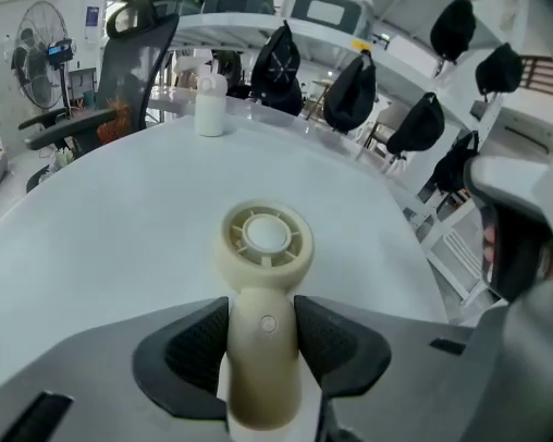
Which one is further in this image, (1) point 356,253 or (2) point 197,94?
(2) point 197,94

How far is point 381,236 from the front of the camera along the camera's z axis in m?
0.255

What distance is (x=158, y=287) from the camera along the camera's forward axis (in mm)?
108

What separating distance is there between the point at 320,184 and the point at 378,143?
1.475 metres

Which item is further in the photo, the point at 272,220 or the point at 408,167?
the point at 408,167

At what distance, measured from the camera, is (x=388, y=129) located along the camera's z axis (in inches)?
45.50

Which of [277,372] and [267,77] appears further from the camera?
[267,77]

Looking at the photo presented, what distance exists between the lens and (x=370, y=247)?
0.740ft

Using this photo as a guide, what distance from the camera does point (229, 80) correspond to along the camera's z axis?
1109 millimetres

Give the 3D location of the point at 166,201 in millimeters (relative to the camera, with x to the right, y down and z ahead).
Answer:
(-132, -23, 171)

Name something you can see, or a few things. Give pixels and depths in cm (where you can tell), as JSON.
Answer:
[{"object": "black office chair", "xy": [140, 53]}, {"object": "white container", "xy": [209, 106], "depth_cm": 29.1}, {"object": "pedestal fan", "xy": [42, 36]}, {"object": "handheld fan", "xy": [268, 236], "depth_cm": 10.1}]

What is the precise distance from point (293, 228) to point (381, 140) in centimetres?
163.7

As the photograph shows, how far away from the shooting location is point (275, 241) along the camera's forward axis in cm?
10.1

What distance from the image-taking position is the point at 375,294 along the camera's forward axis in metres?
0.168

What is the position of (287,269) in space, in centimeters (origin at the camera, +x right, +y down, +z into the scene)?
(0.7, 2.9, 9.5)

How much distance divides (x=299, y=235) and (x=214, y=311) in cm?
6.8

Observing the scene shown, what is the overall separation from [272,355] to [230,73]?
1.703m

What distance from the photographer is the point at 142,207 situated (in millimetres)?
154
